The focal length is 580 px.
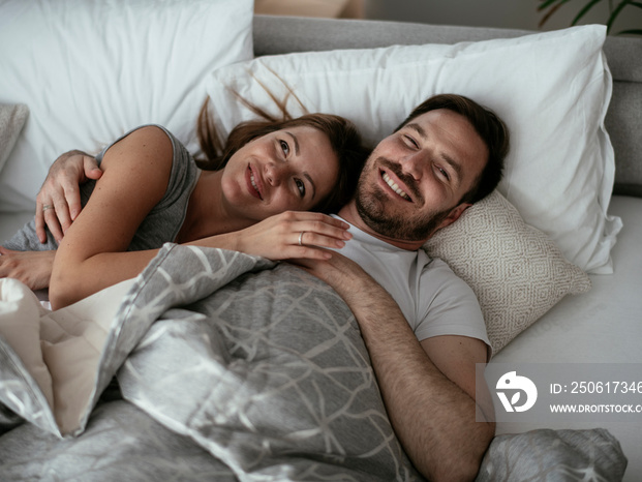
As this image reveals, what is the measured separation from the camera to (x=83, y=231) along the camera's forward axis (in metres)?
1.26

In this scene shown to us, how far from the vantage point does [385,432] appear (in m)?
1.07

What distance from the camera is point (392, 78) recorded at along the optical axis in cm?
171

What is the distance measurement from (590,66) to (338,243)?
3.07 ft

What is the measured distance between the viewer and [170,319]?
101cm

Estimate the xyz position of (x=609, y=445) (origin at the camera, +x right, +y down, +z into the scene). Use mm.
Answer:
(501, 354, 1023)

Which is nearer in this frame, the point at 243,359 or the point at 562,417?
the point at 243,359

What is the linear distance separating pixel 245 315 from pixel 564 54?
3.78 ft

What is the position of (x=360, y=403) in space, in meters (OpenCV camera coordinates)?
(0.07, 0.30, 1.06)

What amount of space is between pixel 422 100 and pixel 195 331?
1.06 metres

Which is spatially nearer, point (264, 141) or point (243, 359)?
point (243, 359)

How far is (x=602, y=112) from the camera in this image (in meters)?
1.69

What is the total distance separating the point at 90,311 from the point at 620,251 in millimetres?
1481

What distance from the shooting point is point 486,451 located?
45.0 inches

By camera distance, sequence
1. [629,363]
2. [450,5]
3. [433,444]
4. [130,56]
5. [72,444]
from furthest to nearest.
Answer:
[450,5] → [130,56] → [629,363] → [433,444] → [72,444]

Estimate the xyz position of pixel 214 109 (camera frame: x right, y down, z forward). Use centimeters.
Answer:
(-32, -40, 176)

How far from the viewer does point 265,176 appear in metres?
1.49

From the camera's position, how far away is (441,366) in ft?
4.21

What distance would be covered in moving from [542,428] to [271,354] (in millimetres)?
578

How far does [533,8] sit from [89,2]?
210cm

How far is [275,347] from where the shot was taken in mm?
1063

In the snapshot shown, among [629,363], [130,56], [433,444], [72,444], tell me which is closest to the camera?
[72,444]
